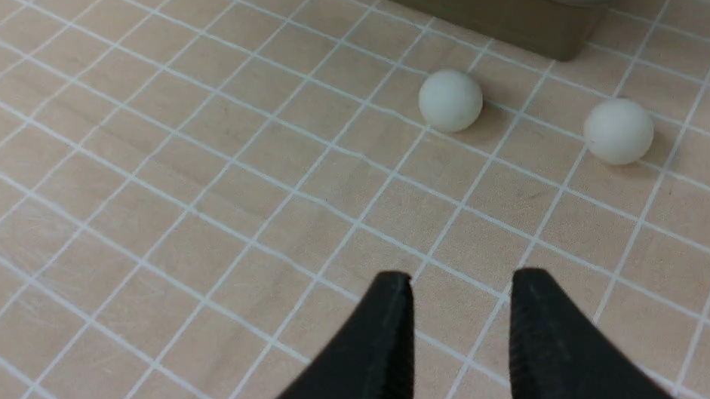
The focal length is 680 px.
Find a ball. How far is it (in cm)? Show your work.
Position in the image: (452, 99)
Endpoints: (419, 101), (482, 101)
Size in pixels = 482 - 419 = 63 px
Actual size ~ 3.9 cm
Distance from the camera = focal length * actual size / size in pixels = 680 * 3.9 / 63 = 42.1 cm
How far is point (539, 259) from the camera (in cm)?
38.6
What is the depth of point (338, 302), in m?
0.377
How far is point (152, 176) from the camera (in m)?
0.433
